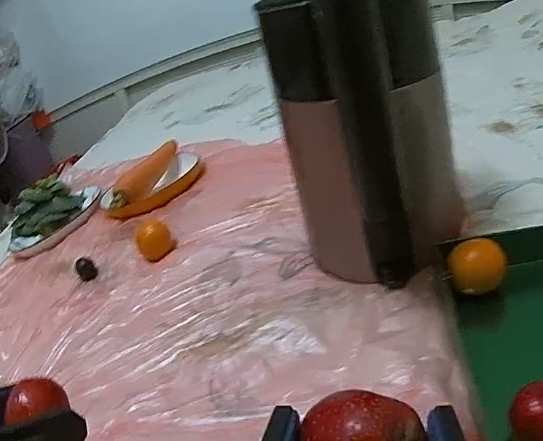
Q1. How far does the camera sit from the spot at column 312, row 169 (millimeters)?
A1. 342 millimeters

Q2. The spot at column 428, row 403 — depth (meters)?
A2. 0.212 meters

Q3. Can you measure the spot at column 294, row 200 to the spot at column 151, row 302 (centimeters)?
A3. 19.3 centimeters

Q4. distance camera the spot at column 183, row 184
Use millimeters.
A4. 640 millimeters

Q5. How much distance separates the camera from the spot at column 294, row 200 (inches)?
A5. 19.7 inches

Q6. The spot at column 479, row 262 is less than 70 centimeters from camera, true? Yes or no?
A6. yes

